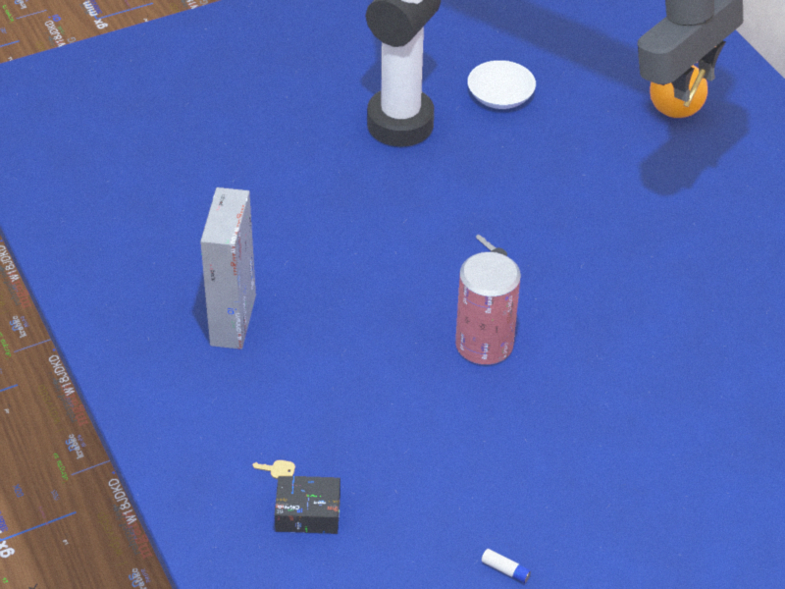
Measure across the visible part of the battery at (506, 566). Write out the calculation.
Physical size: about 5.1 cm
Opposite edges: (483, 554), (528, 577)
Size in pixels = sqrt((528 - 483)^2 + (577 - 554)^2) = 51 px
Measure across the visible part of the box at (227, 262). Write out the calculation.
Physical size: about 18.8 cm
Opposite edges: (223, 188), (233, 348)
Size in pixels = sqrt((233 - 223)^2 + (348 - 188)^2) = 160 px
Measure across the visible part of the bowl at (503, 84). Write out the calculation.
Physical size: about 8.7 cm
Opposite edges: (468, 84), (535, 84)
Size in pixels = 535 - 468 = 67 px
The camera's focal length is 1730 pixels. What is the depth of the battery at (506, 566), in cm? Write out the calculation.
Depth = focal length * physical size / size in pixels = 1730 * 5.1 / 51 = 173.0 cm
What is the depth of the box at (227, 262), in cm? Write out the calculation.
Depth = focal length * physical size / size in pixels = 1730 * 18.8 / 160 = 203.3 cm
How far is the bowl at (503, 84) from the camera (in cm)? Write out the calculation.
Depth = focal length * physical size / size in pixels = 1730 * 8.7 / 67 = 224.6 cm
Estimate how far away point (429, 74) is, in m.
2.295
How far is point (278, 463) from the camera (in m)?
1.846
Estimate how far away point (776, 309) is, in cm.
201.5
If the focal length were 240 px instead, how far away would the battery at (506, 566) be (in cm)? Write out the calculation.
Depth = focal length * physical size / size in pixels = 240 * 5.1 / 51 = 24.0 cm
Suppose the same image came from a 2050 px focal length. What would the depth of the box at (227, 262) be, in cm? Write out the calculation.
Depth = focal length * physical size / size in pixels = 2050 * 18.8 / 160 = 240.9 cm
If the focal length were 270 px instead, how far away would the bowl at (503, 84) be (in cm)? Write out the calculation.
Depth = focal length * physical size / size in pixels = 270 * 8.7 / 67 = 35.1 cm
